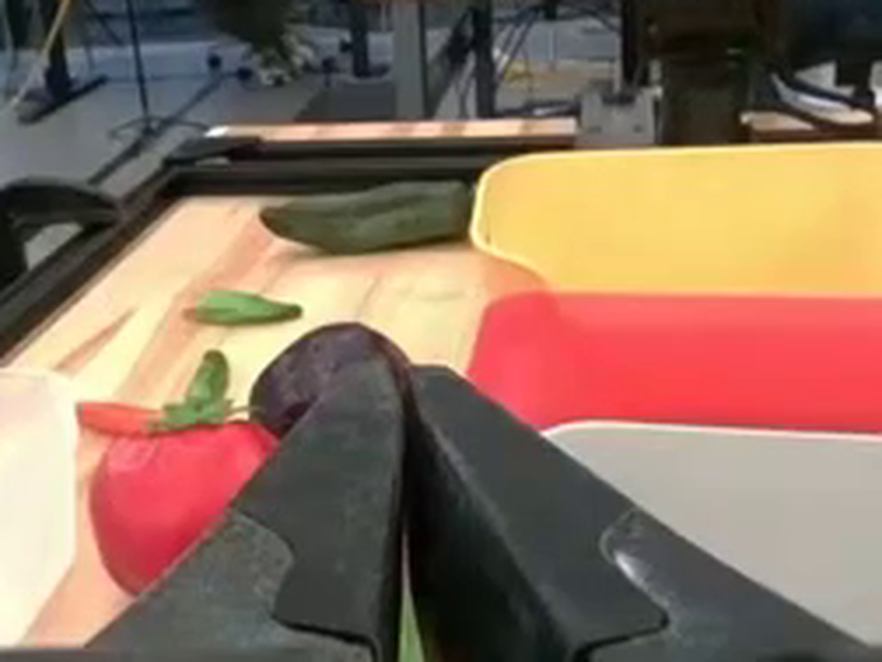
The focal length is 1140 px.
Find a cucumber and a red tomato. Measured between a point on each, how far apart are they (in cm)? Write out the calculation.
Cucumber: at (400, 215), depth ≈ 70.3 cm
Red tomato: at (176, 474), depth ≈ 35.5 cm
Difference across the image ≈ 13.4 cm
Depth difference = 70.3 − 35.5 = 34.8 cm
Total distance = √(difference across the image² + depth difference²) = √(13.4² + 34.8²) = 37.3 cm
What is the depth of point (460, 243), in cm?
68.7
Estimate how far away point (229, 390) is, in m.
0.528
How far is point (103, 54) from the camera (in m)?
4.945
